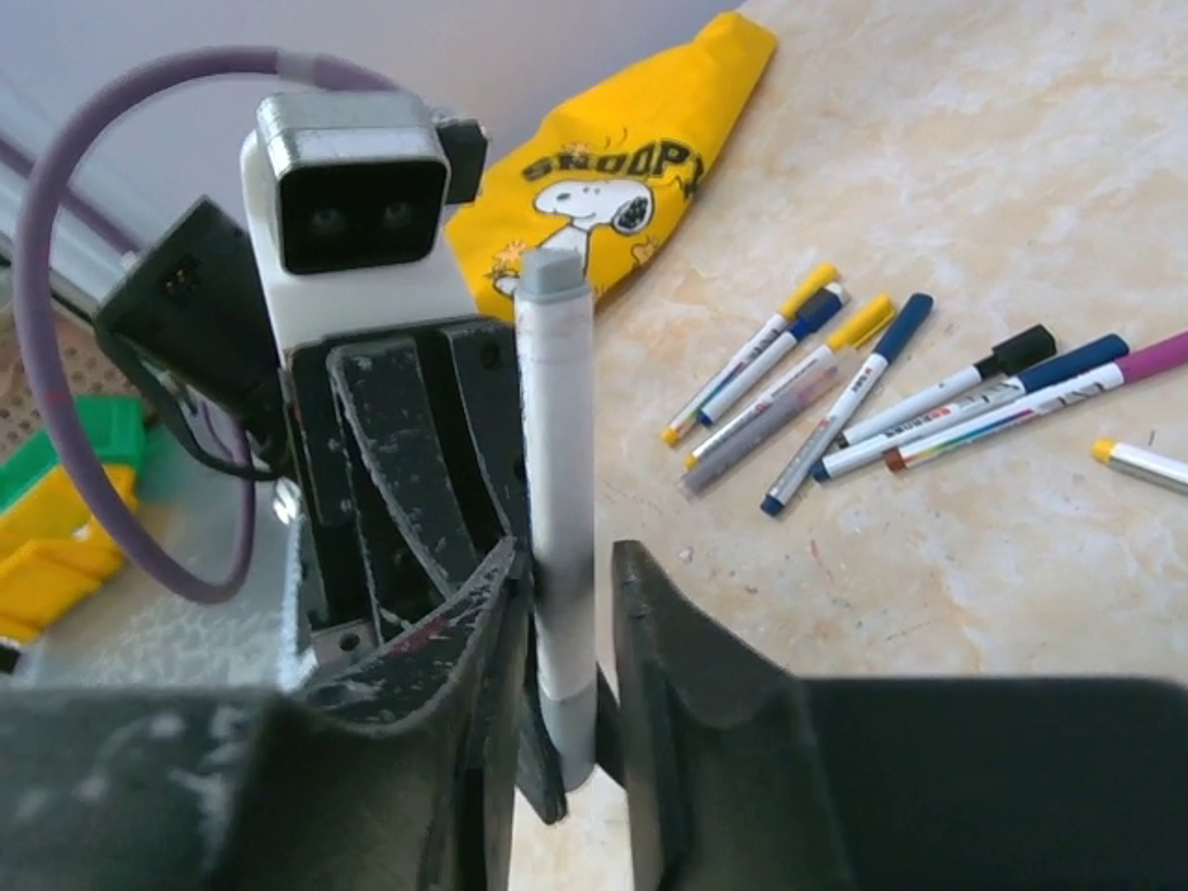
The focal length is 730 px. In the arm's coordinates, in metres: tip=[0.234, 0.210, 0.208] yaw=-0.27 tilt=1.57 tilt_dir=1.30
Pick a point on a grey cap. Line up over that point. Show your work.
Grey cap: at (550, 273)
Going straight down, the gripper lands at: (575, 550)
Offset right in the image ≈ 0.025 m (measured parallel to the ground, though from here the point appears left of the landing spot)
Offset up in the image ≈ 0.014 m
Image right, in the arm's axes = (cos(yaw), sin(yaw)) = (cos(-0.27), sin(-0.27)) = (0.964, -0.267)
Image up, in the arm's axes = (-sin(yaw), cos(yaw)) = (0.267, 0.964)
Move = offset right × image right + offset up × image up = 0.025 × (0.964, -0.267) + 0.014 × (0.267, 0.964) = (0.028, 0.007) m
Goal = tip + move = (0.234, 0.210) + (0.028, 0.007) = (0.262, 0.217) m
Distance to move = √(0.028² + 0.007²) = 0.029 m
Lined up before moving (within 0.02 m)? 0.029 ≥ 0.02, so no
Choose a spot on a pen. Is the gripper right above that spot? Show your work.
Pen: at (917, 307)
Going straight down, the gripper lands at: (575, 550)
Offset right in the image ≈ 0.093 m
Offset up in the image ≈ 0.217 m
Image right, in the arm's axes = (cos(yaw), sin(yaw)) = (cos(-0.27), sin(-0.27)) = (0.964, -0.267)
Image up, in the arm's axes = (-sin(yaw), cos(yaw)) = (0.267, 0.964)
Move = offset right × image right + offset up × image up = 0.093 × (0.964, -0.267) + 0.217 × (0.267, 0.964) = (0.148, 0.184) m
Goal = tip + move = (0.234, 0.210) + (0.148, 0.184) = (0.382, 0.394) m
Distance to move = √(0.148² + 0.184²) = 0.236 m
Lined up (within 0.02 m)? 0.236 ≥ 0.02, so no
